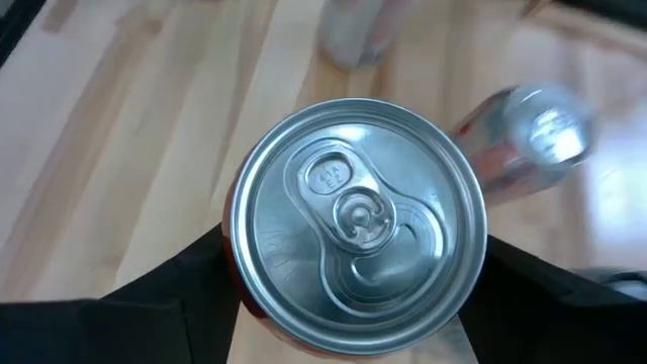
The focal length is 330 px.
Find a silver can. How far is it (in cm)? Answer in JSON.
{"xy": [356, 231], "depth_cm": 6.8}
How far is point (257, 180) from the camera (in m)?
0.069
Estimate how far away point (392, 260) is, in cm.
6.8
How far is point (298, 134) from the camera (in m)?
0.072
